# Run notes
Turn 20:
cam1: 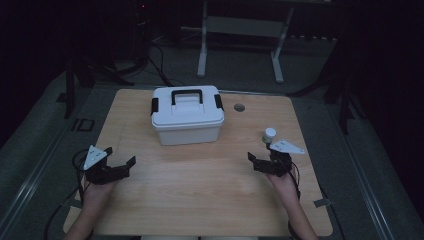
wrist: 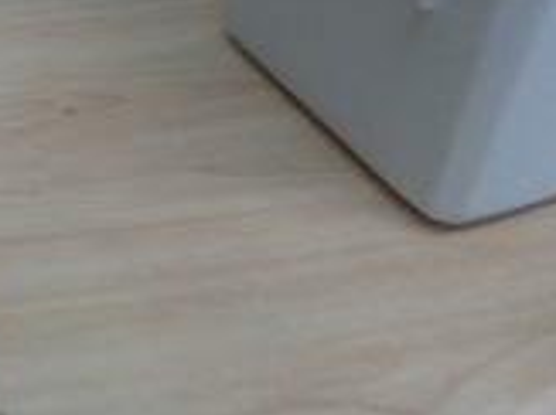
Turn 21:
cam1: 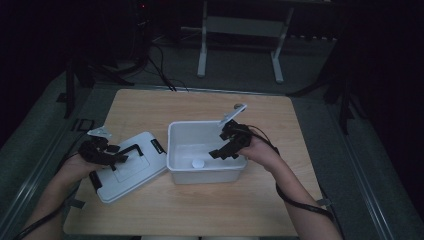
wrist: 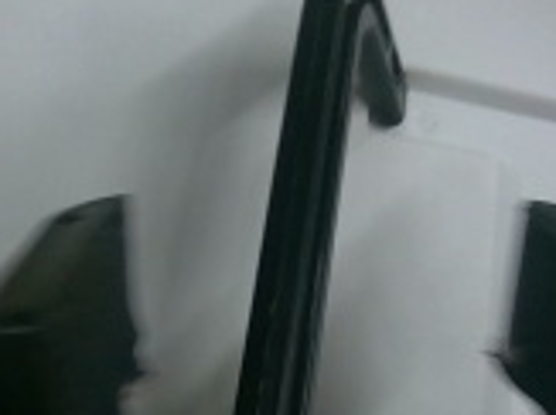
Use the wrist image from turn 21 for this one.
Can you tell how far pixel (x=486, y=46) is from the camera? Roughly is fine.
7in
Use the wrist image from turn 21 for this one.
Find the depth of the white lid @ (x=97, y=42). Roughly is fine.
6in
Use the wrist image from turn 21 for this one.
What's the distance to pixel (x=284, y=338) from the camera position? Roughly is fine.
4in
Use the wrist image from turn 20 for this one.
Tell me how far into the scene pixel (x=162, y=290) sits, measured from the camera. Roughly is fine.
8in
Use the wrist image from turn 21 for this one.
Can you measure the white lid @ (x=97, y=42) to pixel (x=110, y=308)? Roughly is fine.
3in
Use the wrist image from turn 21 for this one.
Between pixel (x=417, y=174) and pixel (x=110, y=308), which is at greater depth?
pixel (x=417, y=174)
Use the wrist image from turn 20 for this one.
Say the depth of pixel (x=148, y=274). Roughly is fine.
8in
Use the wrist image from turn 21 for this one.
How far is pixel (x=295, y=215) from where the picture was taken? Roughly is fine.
4in
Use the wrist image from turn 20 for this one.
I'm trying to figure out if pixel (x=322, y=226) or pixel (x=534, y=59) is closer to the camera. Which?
pixel (x=534, y=59)
